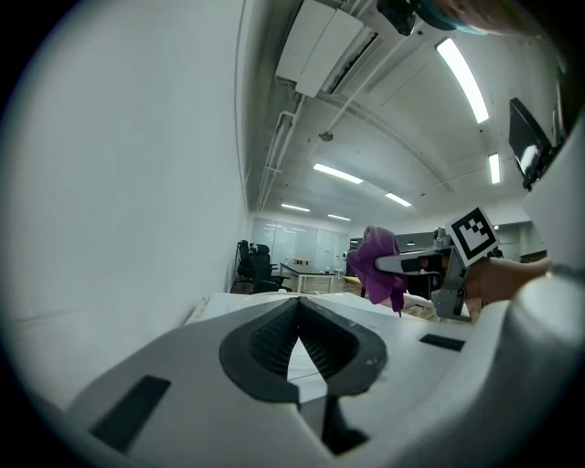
the surface at [239, 238] camera range: 11.5 feet
depth at the surface at [319, 213]: 18.7 feet
the surface at [340, 236] depth value: 18.8 feet
nearer item, the surface at [370, 263] vs the surface at [307, 250]: The surface at [370, 263]
nearer to lens (the surface at [240, 282] / the surface at [345, 240]): The surface at [240, 282]
the surface at [240, 282] distance from the surface at [370, 263]: 12.5 feet
